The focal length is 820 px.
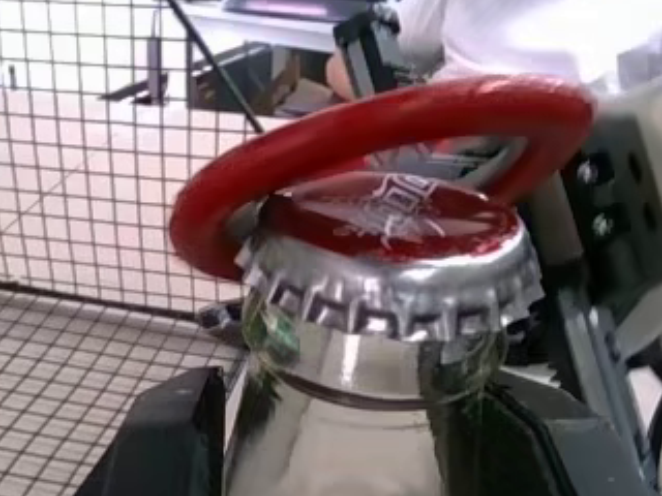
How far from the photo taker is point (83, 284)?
1.405ft

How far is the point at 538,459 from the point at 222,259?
0.042 meters

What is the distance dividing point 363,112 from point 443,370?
0.027 m

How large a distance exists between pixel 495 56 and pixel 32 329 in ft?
3.025

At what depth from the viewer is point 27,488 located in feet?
0.915

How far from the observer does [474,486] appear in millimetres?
91

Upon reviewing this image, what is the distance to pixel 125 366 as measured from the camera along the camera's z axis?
357 millimetres

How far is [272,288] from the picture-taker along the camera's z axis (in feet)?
0.264

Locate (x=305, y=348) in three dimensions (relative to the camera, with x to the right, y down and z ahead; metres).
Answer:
(-0.003, 0.010, 0.080)

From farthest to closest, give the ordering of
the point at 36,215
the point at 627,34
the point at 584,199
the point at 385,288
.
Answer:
the point at 627,34, the point at 36,215, the point at 584,199, the point at 385,288

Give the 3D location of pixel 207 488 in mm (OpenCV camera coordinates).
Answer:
(-12, 24, 79)

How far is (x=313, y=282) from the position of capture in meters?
0.078

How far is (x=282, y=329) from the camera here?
0.265 feet

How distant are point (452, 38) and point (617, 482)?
1.197 m

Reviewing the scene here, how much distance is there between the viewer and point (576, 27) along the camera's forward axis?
111.8 centimetres

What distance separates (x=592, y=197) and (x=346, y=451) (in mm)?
115

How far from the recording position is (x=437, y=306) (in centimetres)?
7.7

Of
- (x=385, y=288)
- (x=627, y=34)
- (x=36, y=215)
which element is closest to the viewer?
(x=385, y=288)

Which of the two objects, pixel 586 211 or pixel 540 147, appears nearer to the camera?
pixel 540 147

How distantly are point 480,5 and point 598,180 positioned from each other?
41.92 inches

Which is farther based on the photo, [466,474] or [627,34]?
[627,34]

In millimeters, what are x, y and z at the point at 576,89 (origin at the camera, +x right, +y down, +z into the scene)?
(26, -17, 92)
